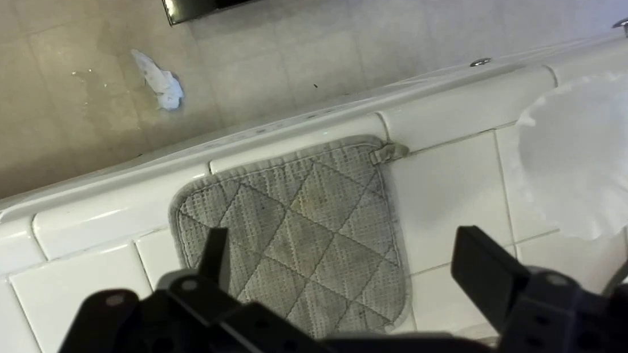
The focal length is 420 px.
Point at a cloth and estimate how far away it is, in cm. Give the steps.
Position in the image: (303, 228)
Endpoints: (178, 250), (400, 230)
Span in the image = √((400 - 178)² + (250 - 230)²) = 223 px
Real span ≈ 20.1 cm
Depth = focal length × real span / span in the image = 420 × 20.1 / 223 = 37.9 cm
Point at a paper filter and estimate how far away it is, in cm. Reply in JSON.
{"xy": [576, 159], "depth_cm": 37.8}
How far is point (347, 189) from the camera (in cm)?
37.1
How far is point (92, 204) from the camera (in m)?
0.368
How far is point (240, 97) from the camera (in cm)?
123.1
